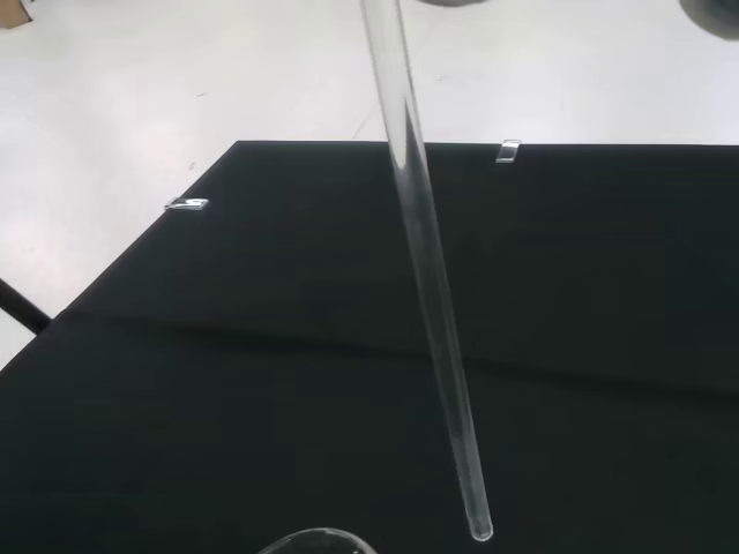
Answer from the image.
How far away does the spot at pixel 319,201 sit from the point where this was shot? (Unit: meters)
0.749 meters.
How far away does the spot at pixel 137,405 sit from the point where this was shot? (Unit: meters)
0.538 meters.
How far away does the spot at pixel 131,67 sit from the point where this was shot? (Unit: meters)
3.561 meters.
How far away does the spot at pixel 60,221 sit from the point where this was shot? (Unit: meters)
2.394 meters.
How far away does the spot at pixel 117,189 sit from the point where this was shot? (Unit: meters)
2.509 meters.
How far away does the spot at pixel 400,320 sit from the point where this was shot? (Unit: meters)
0.571 meters.
